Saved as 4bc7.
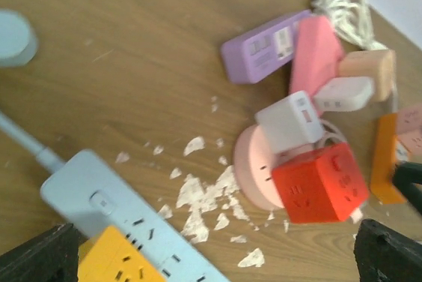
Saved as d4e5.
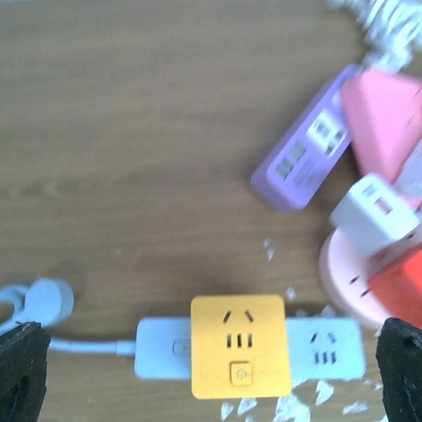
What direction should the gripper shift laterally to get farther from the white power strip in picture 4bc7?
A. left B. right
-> B
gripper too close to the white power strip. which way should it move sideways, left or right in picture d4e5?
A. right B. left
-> B
